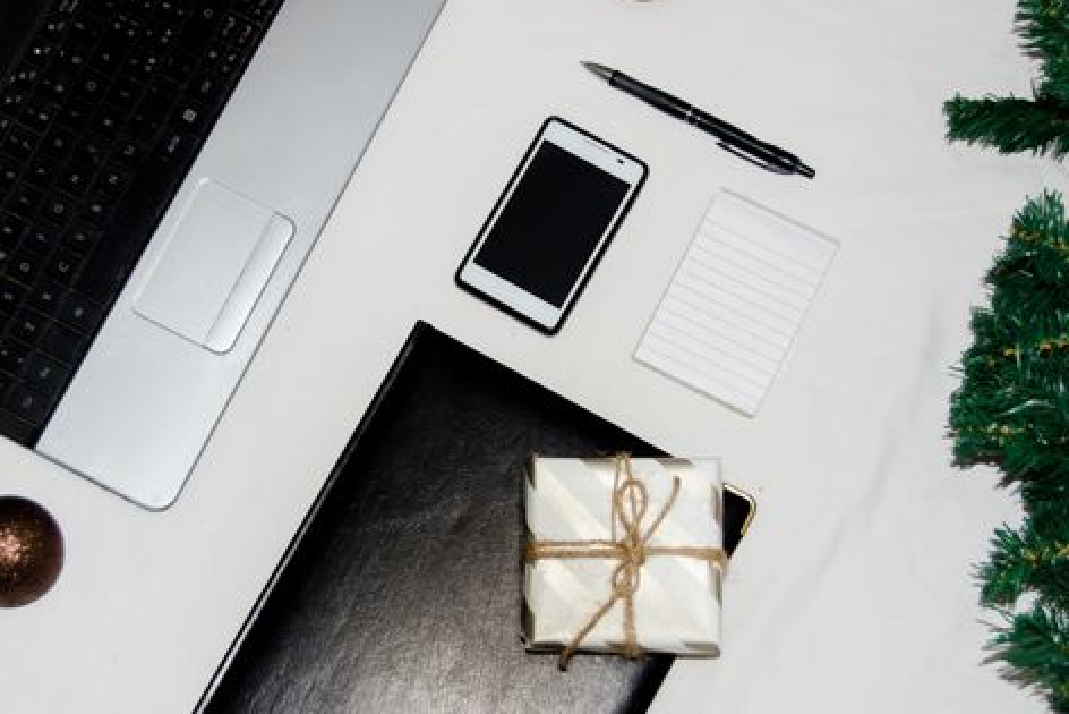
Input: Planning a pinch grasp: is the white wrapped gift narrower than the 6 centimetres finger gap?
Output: no
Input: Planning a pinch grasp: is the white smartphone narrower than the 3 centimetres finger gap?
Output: no
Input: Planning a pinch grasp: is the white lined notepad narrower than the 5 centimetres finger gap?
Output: no
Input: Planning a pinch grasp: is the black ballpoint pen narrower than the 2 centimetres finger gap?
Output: yes
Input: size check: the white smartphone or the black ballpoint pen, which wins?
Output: the black ballpoint pen
